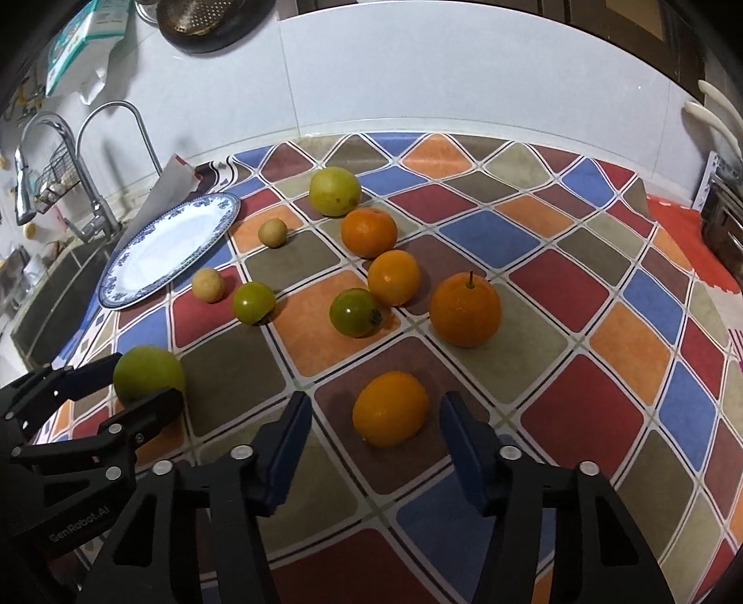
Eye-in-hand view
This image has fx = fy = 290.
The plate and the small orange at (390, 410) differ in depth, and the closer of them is the small orange.
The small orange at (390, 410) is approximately 1.4 inches in width.
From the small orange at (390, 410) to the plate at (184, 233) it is 13.3 inches.
